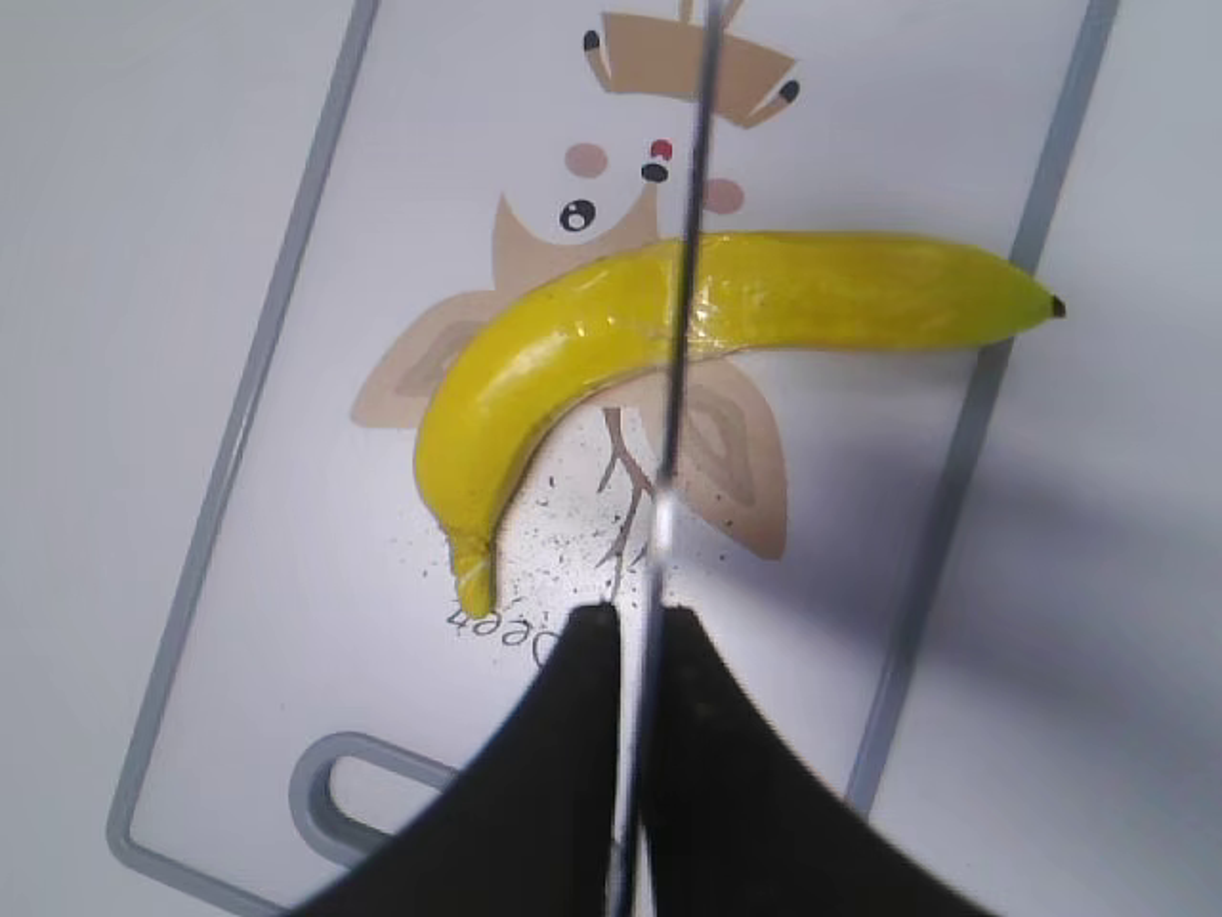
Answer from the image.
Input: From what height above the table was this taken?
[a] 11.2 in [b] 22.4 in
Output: [a] 11.2 in
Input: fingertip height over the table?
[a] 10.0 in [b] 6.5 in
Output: [b] 6.5 in
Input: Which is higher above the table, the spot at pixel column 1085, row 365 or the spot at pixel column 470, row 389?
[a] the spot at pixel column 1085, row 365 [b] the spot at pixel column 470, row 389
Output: [b] the spot at pixel column 470, row 389
